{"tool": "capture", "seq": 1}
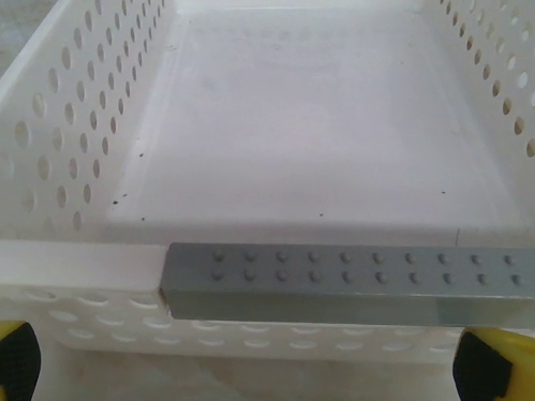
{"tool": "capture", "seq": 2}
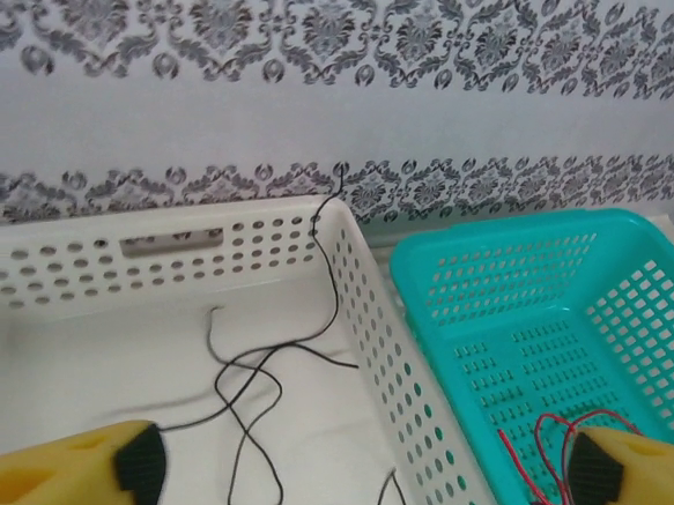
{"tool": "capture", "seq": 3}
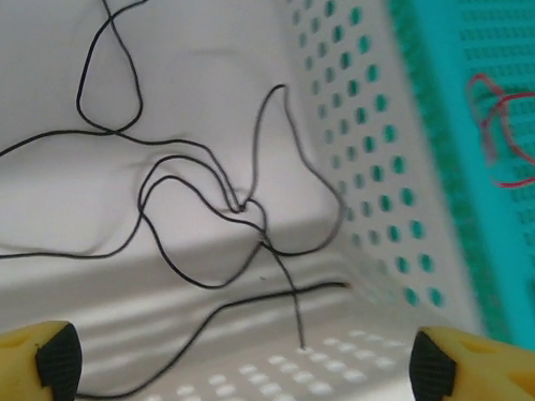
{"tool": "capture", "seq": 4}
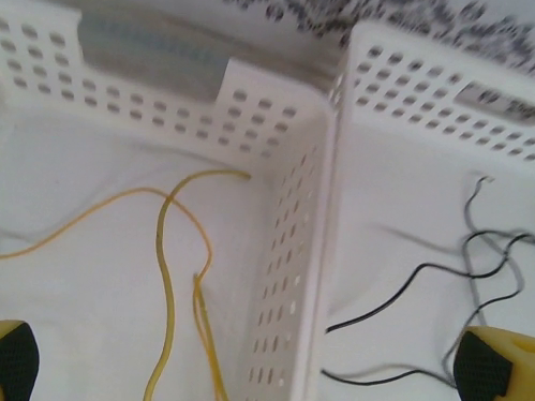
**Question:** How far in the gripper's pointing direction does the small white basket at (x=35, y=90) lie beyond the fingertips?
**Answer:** Still 196 mm.

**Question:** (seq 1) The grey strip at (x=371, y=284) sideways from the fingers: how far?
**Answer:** 25 mm right.

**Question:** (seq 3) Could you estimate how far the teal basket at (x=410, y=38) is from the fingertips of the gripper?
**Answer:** 138 mm from the fingertips.

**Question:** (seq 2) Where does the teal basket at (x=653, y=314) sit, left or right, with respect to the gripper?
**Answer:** Right for the teal basket at (x=653, y=314).

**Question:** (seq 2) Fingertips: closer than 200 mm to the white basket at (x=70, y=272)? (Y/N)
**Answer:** N

